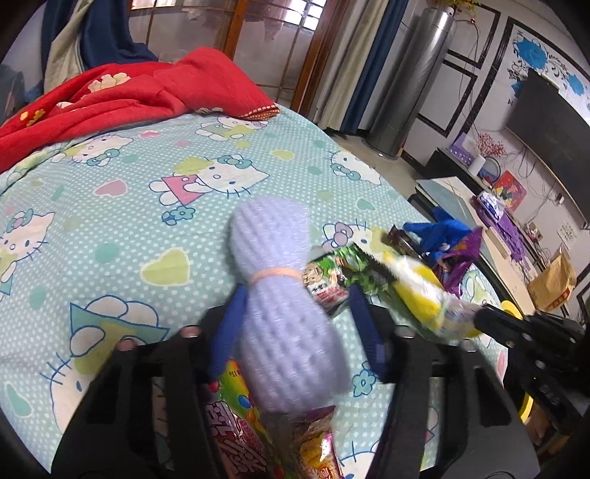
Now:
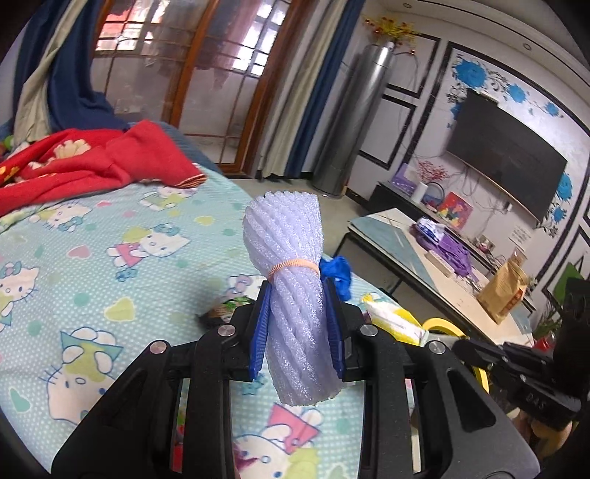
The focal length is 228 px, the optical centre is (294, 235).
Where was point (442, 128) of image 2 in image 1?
[502, 103]
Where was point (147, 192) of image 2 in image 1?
[205, 122]
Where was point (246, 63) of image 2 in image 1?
[299, 15]
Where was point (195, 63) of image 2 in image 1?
[245, 13]
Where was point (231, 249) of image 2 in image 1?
[322, 190]
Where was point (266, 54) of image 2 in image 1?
[321, 7]
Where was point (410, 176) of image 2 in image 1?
[469, 147]
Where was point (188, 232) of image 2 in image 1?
[263, 165]
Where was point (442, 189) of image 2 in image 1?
[499, 166]
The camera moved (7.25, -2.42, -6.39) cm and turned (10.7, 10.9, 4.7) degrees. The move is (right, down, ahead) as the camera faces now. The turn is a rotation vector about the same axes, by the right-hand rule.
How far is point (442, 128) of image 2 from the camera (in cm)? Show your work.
Match in image 1: (502, 103)
Lens distortion: too large to triangulate
Depth by eye ≈ 174.9 cm
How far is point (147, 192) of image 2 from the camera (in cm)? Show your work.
Match in image 1: (205, 122)
Lens distortion: too large to triangulate
Depth by eye ≈ 36.7 cm
